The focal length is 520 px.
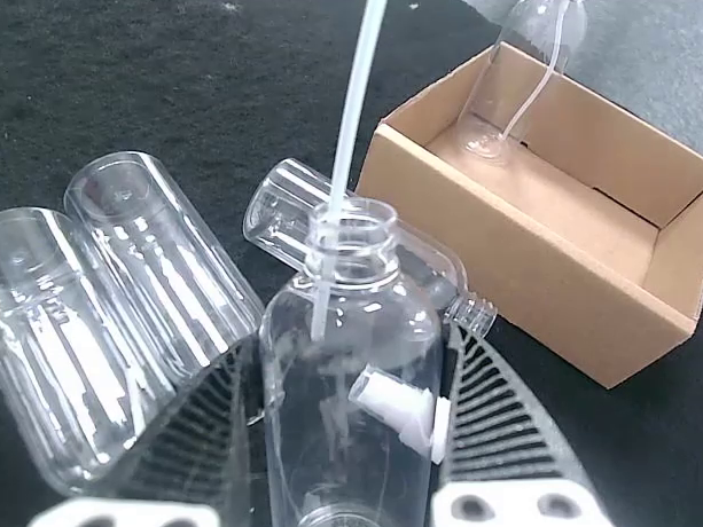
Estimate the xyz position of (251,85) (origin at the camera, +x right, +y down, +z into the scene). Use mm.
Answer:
(-58, -103, 300)

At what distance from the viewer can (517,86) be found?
32.5 centimetres

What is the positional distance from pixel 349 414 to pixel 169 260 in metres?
0.111

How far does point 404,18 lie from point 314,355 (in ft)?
1.150

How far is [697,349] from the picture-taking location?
0.271 m

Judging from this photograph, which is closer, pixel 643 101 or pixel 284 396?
pixel 284 396

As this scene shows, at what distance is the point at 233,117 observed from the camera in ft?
0.919

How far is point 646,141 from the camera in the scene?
13.04 inches

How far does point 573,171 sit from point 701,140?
1.249ft

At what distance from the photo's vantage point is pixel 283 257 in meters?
0.231

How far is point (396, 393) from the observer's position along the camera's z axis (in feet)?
0.391

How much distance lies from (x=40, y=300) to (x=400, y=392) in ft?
0.437

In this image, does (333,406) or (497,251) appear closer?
(333,406)

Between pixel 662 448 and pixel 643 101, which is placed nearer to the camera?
pixel 662 448

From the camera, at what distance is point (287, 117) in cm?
29.2

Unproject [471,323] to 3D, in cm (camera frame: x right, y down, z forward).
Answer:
(5.1, 2.5, 21.9)

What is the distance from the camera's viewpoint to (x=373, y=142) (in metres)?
0.238

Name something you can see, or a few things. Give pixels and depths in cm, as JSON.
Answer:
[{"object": "open bottle", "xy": [346, 304], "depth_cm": 12.0}]
